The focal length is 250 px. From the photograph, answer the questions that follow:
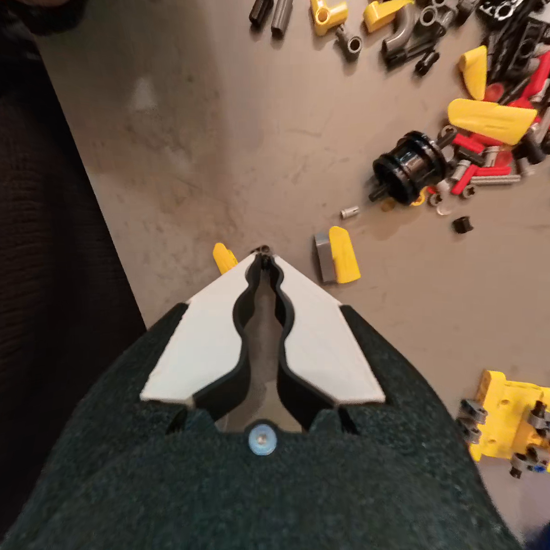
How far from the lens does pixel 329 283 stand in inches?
6.63

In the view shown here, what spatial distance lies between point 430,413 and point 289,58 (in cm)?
17.5

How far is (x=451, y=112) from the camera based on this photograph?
133mm

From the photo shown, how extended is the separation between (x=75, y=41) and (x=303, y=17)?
136 millimetres

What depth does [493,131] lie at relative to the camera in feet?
0.435

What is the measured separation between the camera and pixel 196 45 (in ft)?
0.475

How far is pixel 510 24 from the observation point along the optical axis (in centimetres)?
12.4

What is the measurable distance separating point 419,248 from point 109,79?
0.713ft

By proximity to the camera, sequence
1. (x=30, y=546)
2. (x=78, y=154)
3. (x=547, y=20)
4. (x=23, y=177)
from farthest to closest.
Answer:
1. (x=78, y=154)
2. (x=23, y=177)
3. (x=547, y=20)
4. (x=30, y=546)

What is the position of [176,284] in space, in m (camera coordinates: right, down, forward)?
(-0.073, 0.007, 0.182)

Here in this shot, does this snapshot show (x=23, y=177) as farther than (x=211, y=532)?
Yes

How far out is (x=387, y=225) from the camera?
15.6 cm

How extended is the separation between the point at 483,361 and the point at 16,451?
0.288 metres

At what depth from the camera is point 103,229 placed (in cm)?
18.0

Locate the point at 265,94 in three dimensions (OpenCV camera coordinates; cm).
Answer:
(-0.6, -10.3, 14.7)

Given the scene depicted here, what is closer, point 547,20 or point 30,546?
point 30,546

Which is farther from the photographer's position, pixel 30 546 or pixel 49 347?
pixel 49 347

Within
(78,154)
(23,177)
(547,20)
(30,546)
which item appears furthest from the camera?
(78,154)

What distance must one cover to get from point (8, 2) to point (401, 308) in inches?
11.22

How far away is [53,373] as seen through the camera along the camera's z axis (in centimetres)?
15.0

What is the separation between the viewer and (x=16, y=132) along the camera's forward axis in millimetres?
151

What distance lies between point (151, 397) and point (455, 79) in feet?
0.641

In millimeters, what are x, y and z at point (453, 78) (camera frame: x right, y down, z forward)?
(92, -101, 135)
